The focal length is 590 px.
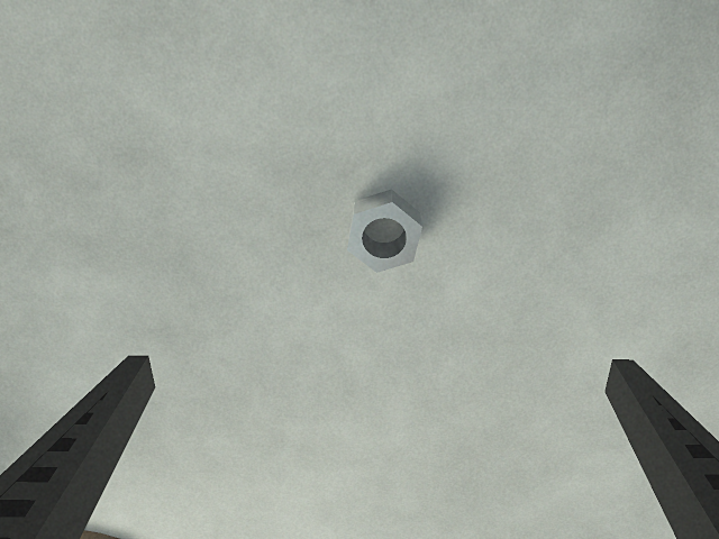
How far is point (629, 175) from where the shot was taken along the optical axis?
0.537 feet

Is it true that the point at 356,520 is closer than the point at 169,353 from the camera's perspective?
No

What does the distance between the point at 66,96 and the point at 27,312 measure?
0.075m

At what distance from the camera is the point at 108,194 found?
0.171m

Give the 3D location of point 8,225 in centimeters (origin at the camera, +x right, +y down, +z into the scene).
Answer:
(-10.4, -1.3, 17.7)

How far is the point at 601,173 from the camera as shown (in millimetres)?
164

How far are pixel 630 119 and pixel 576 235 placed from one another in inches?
1.39

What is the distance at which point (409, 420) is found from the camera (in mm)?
209

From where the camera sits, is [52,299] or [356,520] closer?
[52,299]

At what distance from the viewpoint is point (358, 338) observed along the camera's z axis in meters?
0.193

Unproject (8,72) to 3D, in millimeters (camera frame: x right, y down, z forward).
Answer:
(-92, -52, 156)

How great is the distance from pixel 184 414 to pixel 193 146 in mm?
99

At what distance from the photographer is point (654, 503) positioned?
0.226 meters

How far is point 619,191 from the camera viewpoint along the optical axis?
0.544 ft

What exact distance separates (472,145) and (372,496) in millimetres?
142

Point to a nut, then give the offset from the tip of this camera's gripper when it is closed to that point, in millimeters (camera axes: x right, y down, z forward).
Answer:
[384, 250], offset (3, -26, 53)

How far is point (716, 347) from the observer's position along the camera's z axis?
190mm

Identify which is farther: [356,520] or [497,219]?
[356,520]
